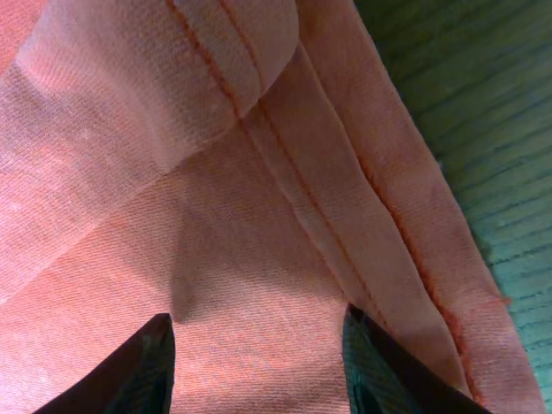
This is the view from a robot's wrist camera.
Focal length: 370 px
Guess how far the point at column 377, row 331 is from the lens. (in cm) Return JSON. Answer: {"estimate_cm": 8.1}
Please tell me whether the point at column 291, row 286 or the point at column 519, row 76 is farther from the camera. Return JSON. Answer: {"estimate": "point at column 291, row 286"}
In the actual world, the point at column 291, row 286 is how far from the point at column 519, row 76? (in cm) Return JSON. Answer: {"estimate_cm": 6.4}
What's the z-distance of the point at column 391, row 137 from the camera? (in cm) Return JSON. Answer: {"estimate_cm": 7.8}
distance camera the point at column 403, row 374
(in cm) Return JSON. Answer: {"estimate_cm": 6.4}
